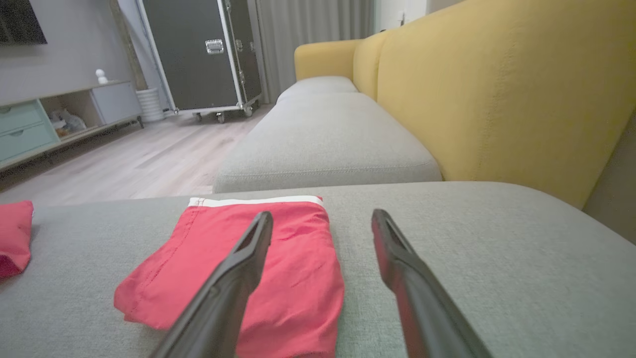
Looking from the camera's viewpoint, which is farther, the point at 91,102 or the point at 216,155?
the point at 91,102

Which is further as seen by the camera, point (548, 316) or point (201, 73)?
point (201, 73)

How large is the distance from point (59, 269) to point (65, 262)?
1.1cm

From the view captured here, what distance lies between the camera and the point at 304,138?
2.157ft

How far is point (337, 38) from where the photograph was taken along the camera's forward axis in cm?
301.8

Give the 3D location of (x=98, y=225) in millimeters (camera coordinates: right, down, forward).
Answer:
(-309, 37, 337)

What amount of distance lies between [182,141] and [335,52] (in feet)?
5.381

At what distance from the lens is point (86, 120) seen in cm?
211.5

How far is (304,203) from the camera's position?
0.903 feet

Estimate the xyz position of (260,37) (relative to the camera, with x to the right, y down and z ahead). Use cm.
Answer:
(-71.7, -201.9, 302.7)

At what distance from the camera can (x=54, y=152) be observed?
2.094 metres

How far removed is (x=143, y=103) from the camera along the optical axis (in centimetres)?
269.8

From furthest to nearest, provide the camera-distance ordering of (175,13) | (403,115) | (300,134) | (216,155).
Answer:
(175,13) > (216,155) > (403,115) > (300,134)

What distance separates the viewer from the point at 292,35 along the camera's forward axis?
301.1cm

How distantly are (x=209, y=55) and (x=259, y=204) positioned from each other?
249.7 cm

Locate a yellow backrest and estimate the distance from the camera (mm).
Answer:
[496, 90], 438 mm

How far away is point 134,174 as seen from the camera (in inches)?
58.76

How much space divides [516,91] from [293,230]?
470 millimetres
